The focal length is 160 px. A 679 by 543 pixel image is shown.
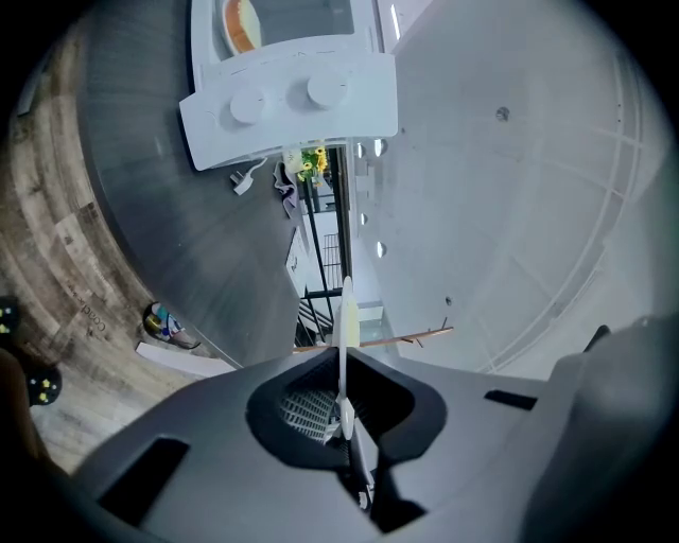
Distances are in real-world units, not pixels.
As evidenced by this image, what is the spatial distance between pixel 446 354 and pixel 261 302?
4.594 metres

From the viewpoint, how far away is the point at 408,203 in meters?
4.158

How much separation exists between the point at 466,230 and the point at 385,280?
328.1 centimetres

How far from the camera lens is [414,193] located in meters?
3.821

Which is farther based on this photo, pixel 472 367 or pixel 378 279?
pixel 378 279

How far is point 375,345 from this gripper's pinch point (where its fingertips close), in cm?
102.0

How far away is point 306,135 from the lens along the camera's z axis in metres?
0.129

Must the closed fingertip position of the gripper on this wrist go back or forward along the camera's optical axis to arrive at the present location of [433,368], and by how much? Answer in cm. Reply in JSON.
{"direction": "back", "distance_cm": 4.2}

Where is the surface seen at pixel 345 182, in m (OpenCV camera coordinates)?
(0.037, -0.509, 0.823)

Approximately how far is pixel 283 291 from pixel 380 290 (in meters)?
4.954

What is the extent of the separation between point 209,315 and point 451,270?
158.04 inches

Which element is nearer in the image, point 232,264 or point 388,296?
point 232,264

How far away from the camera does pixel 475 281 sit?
8.276 feet

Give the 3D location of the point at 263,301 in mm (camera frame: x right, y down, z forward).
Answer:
(-169, 63, 340)

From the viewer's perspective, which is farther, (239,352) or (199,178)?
(239,352)

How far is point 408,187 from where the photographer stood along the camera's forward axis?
3.962m

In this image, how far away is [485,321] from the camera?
2.335 m

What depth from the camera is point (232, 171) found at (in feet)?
0.748

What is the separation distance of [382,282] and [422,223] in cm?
238.5

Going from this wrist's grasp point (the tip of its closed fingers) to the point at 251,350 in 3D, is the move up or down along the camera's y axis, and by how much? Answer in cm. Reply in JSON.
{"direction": "down", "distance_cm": 9.1}

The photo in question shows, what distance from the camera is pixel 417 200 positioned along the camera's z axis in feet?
12.435

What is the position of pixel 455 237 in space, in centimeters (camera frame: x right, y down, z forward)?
(243.9, -77.3, 287.2)

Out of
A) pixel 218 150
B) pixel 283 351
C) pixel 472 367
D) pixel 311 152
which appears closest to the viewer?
pixel 218 150

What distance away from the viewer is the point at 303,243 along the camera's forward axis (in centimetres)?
77.0

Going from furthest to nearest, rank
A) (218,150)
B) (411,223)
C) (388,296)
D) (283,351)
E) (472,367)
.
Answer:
(388,296) > (411,223) > (472,367) > (283,351) > (218,150)

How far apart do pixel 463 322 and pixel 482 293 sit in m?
0.880

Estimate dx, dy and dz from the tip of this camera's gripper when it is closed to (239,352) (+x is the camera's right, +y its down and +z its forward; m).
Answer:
(-0.172, 0.077, 0.116)
